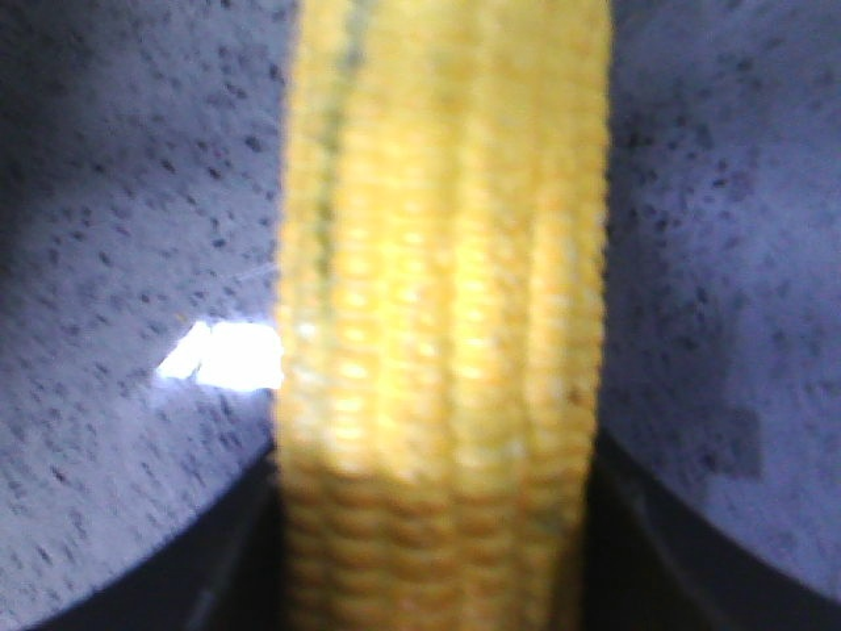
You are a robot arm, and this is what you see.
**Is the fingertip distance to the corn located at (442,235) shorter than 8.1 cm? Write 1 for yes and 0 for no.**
1

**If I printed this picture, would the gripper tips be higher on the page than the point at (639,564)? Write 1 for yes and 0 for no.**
1

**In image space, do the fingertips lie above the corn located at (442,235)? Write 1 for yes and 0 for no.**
0

